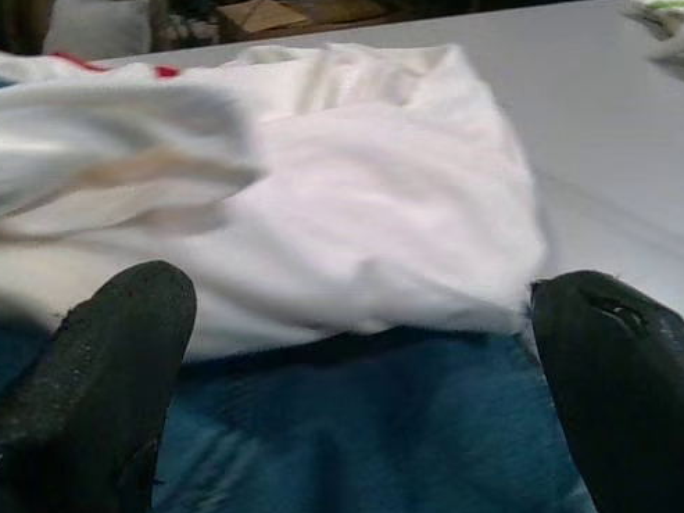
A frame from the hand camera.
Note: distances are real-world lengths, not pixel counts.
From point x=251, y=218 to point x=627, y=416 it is 0.115 m.
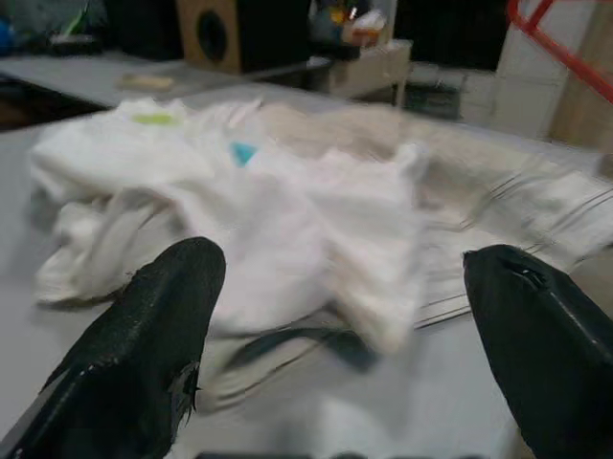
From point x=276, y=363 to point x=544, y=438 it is 0.170 m.
